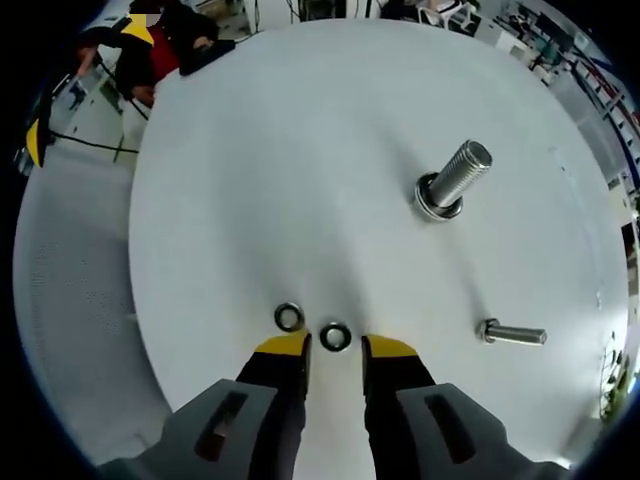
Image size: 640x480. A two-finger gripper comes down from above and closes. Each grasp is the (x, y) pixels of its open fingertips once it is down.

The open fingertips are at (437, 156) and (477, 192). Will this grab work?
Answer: Yes

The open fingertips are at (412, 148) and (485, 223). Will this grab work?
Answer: Yes

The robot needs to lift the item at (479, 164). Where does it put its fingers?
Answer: [[428, 157], [475, 207]]

